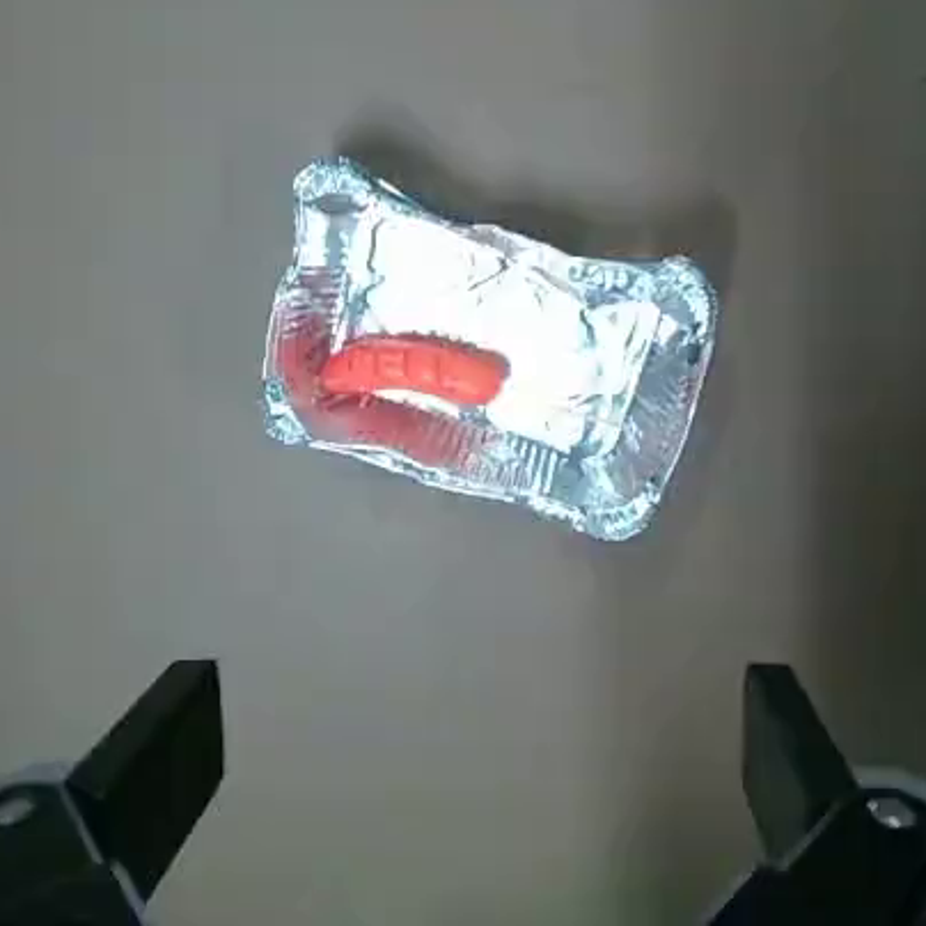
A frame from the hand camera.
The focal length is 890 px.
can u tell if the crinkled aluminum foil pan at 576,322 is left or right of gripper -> right
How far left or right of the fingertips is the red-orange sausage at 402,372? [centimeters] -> left by 7.2 cm
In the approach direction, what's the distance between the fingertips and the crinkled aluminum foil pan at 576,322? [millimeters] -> ~323 mm
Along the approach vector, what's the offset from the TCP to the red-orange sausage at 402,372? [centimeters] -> ~34.2 cm
